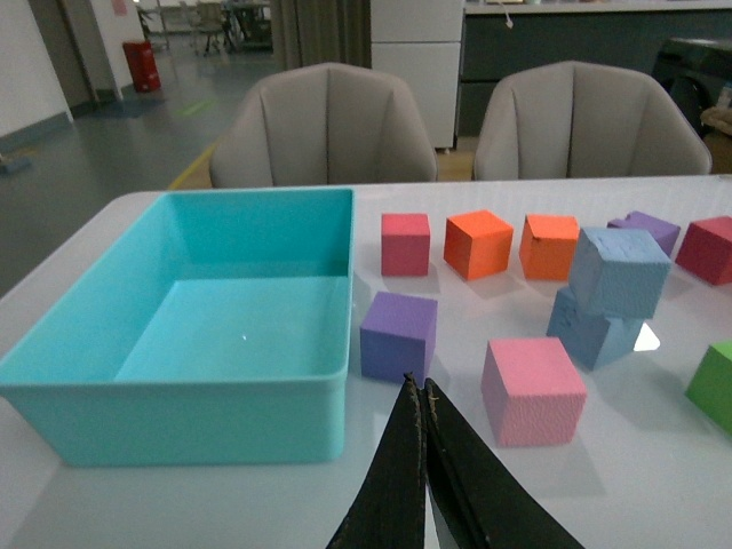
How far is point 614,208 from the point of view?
75.0 centimetres

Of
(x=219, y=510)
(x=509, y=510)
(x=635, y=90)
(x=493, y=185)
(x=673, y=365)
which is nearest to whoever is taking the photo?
(x=509, y=510)

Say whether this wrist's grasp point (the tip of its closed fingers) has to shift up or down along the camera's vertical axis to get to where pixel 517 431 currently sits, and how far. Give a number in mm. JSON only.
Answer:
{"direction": "down", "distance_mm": 95}

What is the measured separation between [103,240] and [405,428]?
739 mm

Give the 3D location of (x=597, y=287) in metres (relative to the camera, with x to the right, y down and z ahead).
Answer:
(0.196, 0.005, 0.384)

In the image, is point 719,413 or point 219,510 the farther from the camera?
point 719,413

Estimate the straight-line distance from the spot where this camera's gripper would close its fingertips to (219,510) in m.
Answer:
0.292

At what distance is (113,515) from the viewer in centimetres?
32.6

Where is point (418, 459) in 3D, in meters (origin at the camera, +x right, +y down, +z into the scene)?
(0.008, 0.029, 0.074)

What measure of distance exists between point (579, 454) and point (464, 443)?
1.106 ft

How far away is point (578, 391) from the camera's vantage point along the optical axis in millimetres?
329

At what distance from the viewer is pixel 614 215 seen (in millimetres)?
728

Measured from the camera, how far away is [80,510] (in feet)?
1.080

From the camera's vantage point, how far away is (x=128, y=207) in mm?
793

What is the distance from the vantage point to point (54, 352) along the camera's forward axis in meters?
0.353

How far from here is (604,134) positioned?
1.022 meters

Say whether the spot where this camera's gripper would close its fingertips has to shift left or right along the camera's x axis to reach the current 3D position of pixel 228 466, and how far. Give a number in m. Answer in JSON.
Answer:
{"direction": "left", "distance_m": 0.117}

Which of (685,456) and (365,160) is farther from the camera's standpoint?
(365,160)

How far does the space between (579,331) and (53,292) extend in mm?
617

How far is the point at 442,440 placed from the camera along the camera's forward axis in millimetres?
78

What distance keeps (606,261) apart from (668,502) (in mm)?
182

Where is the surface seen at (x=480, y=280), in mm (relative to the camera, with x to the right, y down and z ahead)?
(144, -1, 572)

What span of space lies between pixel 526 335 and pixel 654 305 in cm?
12.7

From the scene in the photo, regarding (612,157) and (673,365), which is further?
(612,157)

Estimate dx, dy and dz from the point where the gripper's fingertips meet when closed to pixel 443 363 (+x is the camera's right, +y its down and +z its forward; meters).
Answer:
(0.067, 0.059, 0.349)

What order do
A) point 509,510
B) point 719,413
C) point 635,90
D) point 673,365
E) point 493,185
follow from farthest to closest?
point 635,90 → point 493,185 → point 673,365 → point 719,413 → point 509,510

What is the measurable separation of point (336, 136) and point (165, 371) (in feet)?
2.350
